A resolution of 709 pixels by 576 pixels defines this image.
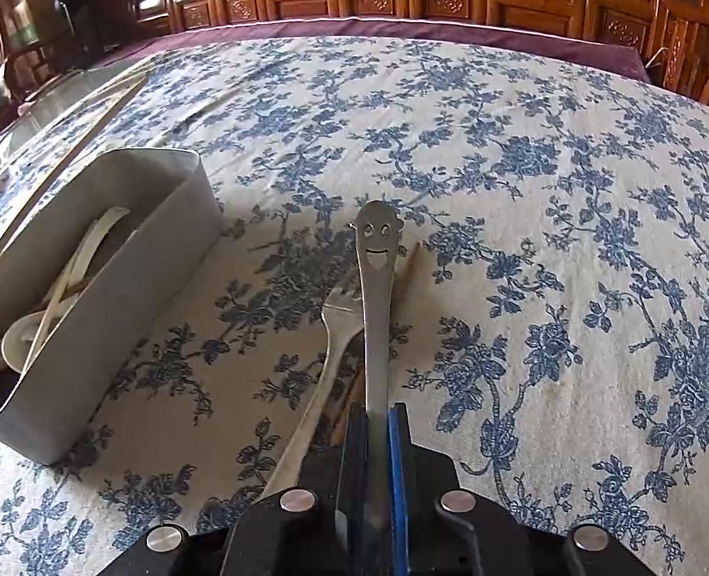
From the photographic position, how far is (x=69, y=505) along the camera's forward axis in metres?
0.16

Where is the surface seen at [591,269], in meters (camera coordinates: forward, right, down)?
(0.225, 0.139, -0.012)

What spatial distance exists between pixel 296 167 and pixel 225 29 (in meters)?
1.22

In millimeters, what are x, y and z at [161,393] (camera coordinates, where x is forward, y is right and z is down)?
(202, -101, 53)

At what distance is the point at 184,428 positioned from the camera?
18.7cm

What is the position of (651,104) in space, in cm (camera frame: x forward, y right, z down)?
(38.1, 34.5, -22.5)

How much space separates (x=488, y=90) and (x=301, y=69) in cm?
22.8

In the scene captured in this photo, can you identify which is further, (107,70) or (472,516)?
(107,70)

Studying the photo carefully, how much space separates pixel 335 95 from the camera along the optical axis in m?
0.41

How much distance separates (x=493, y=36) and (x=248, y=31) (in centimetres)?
71.2

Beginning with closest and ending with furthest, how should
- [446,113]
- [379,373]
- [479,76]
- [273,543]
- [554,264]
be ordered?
[273,543], [379,373], [554,264], [446,113], [479,76]

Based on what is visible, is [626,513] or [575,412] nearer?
[626,513]

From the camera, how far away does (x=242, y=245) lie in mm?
268

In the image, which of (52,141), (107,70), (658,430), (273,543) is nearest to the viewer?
(273,543)

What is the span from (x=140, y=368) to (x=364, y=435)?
0.542ft

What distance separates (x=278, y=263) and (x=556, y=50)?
89.9cm

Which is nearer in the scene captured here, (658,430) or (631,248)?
(658,430)

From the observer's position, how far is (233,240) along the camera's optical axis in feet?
0.89

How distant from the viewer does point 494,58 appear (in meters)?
0.47

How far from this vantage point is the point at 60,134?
0.50 metres

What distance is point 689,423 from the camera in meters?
0.15

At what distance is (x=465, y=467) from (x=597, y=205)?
0.21m

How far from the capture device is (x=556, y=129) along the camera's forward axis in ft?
1.10
